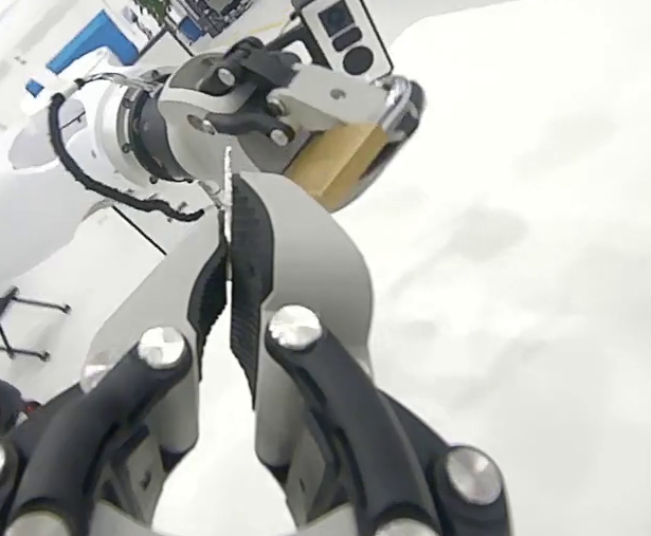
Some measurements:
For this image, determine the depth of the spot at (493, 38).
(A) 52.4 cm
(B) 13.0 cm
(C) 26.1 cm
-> (A)
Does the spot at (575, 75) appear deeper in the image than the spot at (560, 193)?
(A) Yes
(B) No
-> (A)
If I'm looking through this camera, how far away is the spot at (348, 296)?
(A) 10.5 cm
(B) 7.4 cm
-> (A)
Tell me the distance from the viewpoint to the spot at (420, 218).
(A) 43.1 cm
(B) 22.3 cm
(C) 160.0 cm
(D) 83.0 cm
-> (A)
